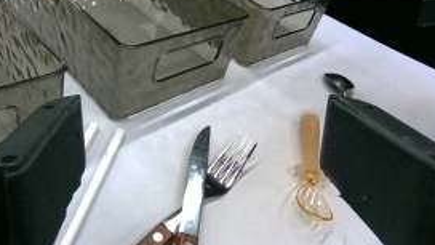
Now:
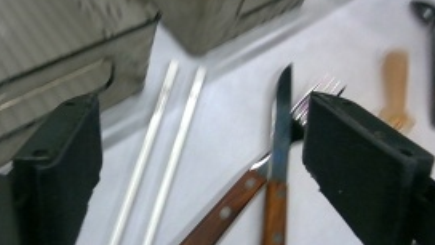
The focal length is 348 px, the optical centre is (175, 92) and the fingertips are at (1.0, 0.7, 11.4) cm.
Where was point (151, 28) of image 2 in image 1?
[58, 79]
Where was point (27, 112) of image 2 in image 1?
out of view
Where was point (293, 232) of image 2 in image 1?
out of view
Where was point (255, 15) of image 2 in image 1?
[174, 81]
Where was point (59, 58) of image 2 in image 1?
out of view
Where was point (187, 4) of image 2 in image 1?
[105, 68]
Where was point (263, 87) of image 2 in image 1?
[181, 148]
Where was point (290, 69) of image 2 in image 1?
[208, 131]
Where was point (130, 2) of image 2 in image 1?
[44, 61]
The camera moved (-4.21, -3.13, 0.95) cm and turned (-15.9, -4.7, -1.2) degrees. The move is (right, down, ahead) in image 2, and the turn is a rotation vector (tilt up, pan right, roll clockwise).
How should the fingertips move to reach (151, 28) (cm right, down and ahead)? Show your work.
In image 1: (58, 79)
Lens distortion: small
Without the rotation = (58, 79) rotated by (15.9, 4.7, 1.2) degrees = (85, -22)
Disparity in x = 85 − 151 = -66 px
Pixels from centre = 85 − 175 = -90 px
Depth = (focal length × move right − pixels from centre × move ahead) / disparity = (348 × (-4.21) − (-90) × 0.95) / (-66) = (-1465.08 − (-85.5)) / (-66) = -1379.58 / (-66) = 20.9 cm
Right of the camera = (x − centre x) × depth / focal length = (151 − 175) × 20.9 / 348 = -1.4 cm
Down from the camera = (y − centre y) × depth / focal length = (28 − 92) × 20.9 / 348 = -3.8 cm
Offset = (right, down, depth) − fingertips = (-1.4, -3.8, 20.9) − (1.0, 0.7, 11.4) = (-2.4, -4.5, 9.5) cm
If I closed now, would that point be between the fingertips? no
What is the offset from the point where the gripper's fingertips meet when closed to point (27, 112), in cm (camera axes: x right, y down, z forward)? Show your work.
In image 1: out of view, so can't triangulate
Depth by eye ≈ 23.2 cm
Right of the camera = (x − centre x) × depth / focal length = (27 − 175) × 23.2 / 348 = -9.9 cm
Down from the camera = (y − centre y) × depth / focal length = (112 − 92) × 23.2 / 348 = 1.3 cm
Offset = (right, down, depth) − fingertips = (-9.9, 1.3, 23.2) − (1.0, 0.7, 11.4) = (-10.9, 0.6, 11.8) cm
If I closed now, would that point be between the fingertips? no
